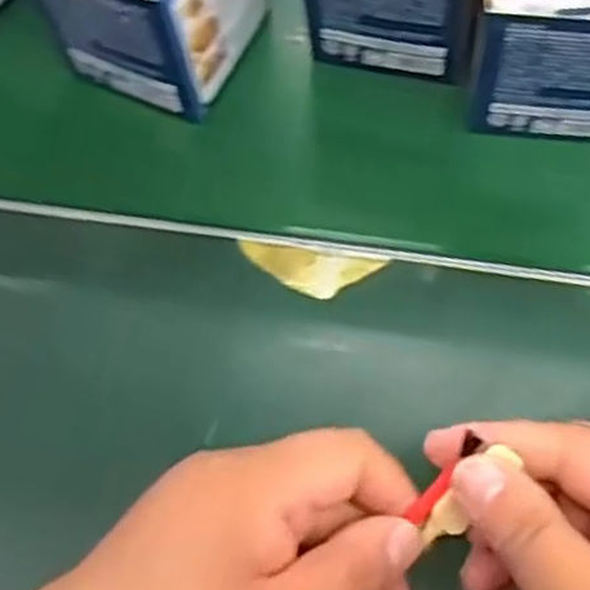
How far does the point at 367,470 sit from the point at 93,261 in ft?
0.633

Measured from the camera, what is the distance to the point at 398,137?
18.96 inches

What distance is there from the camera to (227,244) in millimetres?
401

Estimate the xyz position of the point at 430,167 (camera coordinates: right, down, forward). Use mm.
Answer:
(81, -77, 489)

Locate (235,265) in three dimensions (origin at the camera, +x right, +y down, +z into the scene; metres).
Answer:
(-0.028, -0.015, 0.400)

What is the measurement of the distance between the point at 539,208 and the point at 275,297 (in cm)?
18.6

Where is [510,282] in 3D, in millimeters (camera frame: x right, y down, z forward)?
(96, -6, 369)

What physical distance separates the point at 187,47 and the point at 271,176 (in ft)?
0.420

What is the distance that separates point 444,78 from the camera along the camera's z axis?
1.389ft

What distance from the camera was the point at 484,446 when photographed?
0.897ft

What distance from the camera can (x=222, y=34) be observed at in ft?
1.347

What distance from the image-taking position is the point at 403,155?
19.24 inches

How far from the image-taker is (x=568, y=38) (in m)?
0.341

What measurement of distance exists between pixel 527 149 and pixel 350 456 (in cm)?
26.0

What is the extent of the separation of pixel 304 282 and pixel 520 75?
136 millimetres

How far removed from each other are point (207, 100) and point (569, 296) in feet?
0.668

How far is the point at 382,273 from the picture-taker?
0.384m

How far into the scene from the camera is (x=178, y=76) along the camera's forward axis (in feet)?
1.325
